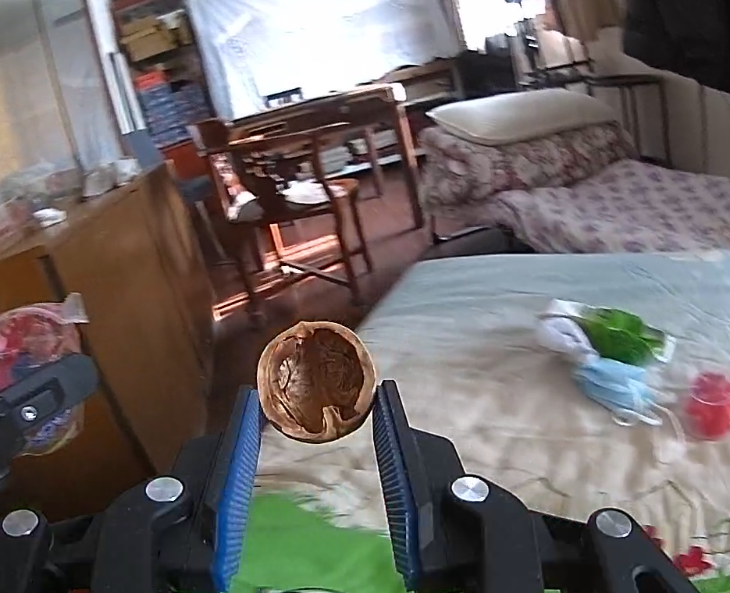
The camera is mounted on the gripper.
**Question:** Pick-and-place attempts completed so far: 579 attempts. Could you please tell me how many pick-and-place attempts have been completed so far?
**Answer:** So far, 579 attempts have been completed.

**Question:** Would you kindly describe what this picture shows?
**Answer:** A gripper with blue-lined jaws holds half a walnut shell in a cluttered bedroom with beds, wooden furniture and a bright covered window.

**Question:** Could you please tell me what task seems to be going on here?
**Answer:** Gripping a walnut shell half

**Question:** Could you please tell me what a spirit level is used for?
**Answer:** A spirit level is used to check whether a surface is perfectly horizontal or vertical.

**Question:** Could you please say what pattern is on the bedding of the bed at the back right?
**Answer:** A floral pattern

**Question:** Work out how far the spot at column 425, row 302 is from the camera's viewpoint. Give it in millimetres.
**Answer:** 580

